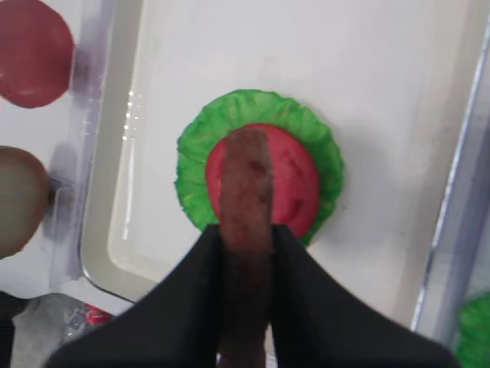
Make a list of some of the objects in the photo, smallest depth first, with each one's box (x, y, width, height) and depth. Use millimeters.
1. red toy tomato: [206, 123, 113, 114], 242 mm
2. white plastic tray: [81, 0, 407, 325], 249 mm
3. green toy lettuce: [175, 90, 169, 155], 262 mm
4. red toy tomato: [0, 0, 74, 108], 277 mm
5. brown round toy food: [0, 146, 50, 113], 310 mm

